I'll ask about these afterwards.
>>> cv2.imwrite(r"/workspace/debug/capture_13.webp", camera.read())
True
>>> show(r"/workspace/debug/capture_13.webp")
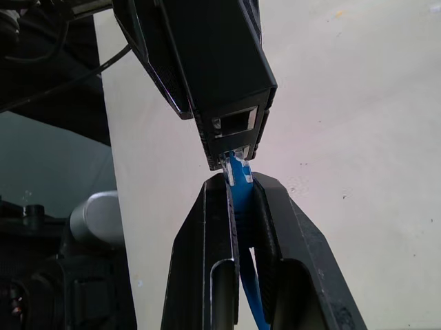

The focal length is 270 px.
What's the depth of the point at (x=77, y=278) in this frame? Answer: 32.1 cm, roughly.
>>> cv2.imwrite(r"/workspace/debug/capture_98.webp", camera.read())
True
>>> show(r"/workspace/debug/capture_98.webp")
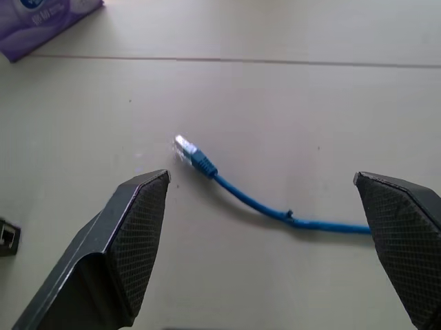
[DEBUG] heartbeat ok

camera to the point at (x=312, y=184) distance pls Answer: It's roughly 17.6 cm from the lens.
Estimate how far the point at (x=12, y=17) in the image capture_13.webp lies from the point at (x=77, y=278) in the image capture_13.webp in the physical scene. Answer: About 27.6 cm apart.
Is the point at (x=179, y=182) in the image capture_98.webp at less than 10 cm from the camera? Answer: No
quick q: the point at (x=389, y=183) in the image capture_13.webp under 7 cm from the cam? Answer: No
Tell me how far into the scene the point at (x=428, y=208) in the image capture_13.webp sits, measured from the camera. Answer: Approximately 15.7 cm.
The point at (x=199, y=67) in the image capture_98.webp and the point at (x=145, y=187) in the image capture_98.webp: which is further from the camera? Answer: The point at (x=199, y=67) in the image capture_98.webp.
